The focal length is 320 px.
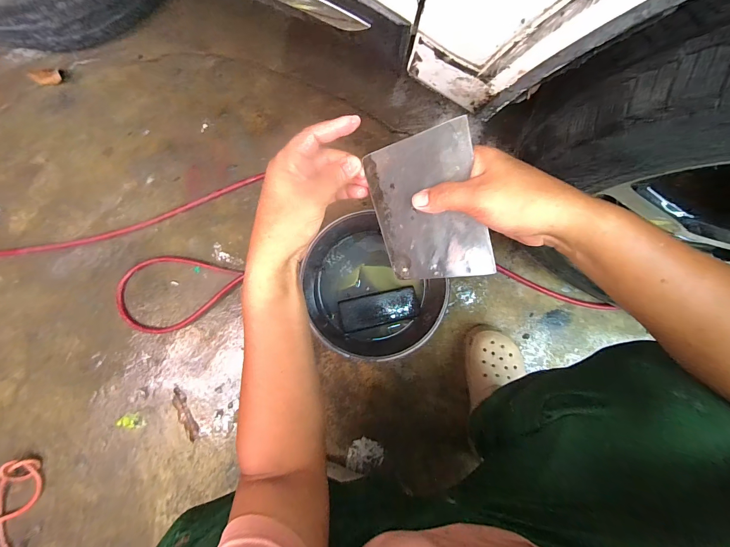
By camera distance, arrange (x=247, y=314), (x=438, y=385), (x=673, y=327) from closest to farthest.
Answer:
(x=673, y=327) < (x=247, y=314) < (x=438, y=385)

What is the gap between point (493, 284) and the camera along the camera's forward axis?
0.717 m

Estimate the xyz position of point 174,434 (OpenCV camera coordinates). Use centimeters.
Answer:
(-42.2, 35.6, 71.9)

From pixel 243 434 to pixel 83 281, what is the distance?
2.146ft

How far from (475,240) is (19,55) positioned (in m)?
1.078

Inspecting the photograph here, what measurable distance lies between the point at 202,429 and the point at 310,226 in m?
0.655

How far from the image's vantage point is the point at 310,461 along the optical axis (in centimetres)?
34.5

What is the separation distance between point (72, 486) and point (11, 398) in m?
0.241

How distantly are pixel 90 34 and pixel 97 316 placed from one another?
605 millimetres

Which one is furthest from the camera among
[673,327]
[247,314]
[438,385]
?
[438,385]

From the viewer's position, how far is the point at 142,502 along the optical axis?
729 mm

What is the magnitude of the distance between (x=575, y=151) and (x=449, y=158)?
14.6cm

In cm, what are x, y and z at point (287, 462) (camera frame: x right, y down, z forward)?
(-8.0, 19.7, 33.8)

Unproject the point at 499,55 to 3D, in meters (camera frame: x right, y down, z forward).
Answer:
(0.094, -0.153, 0.227)

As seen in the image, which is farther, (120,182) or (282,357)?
(120,182)

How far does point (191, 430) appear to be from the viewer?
71.7 cm

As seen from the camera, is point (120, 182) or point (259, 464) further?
point (120, 182)

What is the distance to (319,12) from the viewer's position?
10.79 inches

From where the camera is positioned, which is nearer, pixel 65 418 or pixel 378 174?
pixel 378 174

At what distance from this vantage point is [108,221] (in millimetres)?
737

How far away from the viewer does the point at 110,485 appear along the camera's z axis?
733 millimetres

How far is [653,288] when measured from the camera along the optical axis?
0.240 meters

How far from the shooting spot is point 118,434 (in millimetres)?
722
